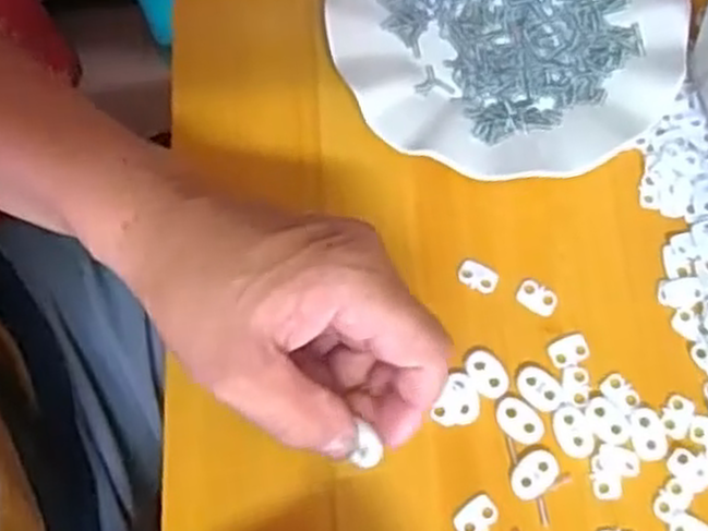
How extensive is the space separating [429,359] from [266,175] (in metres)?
0.161

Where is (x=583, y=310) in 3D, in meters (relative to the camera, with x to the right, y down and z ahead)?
(0.110, 0.021, 0.415)

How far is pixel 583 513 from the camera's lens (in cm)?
38.8

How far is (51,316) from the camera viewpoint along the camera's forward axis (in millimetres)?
485

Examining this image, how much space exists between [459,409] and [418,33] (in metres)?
0.196

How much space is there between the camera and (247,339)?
1.039 ft

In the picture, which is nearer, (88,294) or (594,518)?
(594,518)

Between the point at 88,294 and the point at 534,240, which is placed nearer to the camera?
the point at 534,240

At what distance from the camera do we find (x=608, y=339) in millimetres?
410

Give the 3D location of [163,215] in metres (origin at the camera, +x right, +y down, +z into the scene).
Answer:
(-0.070, -0.019, 0.327)

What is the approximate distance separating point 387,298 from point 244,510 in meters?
0.137

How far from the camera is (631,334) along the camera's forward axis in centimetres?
41.2

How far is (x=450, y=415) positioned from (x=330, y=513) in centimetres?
6.7

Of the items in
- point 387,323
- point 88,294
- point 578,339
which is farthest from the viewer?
point 88,294

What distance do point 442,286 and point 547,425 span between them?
0.080 metres

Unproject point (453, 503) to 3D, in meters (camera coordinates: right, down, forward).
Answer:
(0.044, 0.103, 0.389)

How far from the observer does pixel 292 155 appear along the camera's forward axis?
44.0 cm

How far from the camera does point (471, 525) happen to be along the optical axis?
1.267 feet

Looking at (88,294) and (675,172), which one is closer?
(675,172)

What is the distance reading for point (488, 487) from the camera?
391 millimetres

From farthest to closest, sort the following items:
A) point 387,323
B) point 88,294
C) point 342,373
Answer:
1. point 88,294
2. point 342,373
3. point 387,323

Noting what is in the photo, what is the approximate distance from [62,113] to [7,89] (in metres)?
0.022

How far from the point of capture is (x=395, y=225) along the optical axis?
43.0 cm
